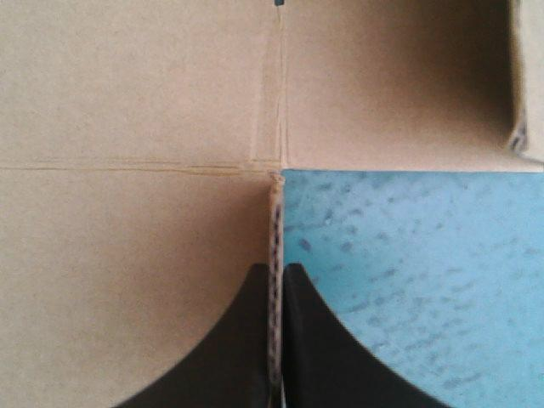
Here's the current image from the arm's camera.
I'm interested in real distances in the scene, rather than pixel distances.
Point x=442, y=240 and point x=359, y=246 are 32 mm apart.
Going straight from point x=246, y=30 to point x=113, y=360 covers 128 mm.
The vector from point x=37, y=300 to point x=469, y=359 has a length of 160 mm.
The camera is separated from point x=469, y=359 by 160 mm.
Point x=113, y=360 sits 152 mm from the camera.
